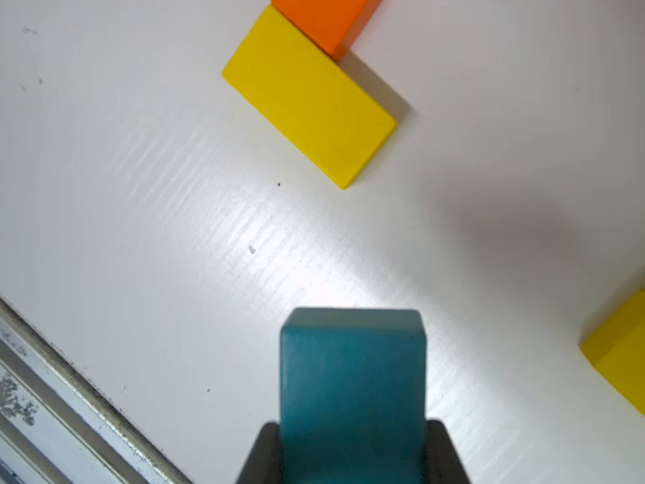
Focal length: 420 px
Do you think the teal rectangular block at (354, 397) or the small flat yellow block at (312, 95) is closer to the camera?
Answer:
the teal rectangular block
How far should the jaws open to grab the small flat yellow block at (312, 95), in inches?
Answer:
around 1.2 inches
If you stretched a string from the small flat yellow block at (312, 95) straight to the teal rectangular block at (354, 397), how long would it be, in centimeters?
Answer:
around 10.0 centimeters
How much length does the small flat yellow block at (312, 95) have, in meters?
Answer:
around 0.061 meters
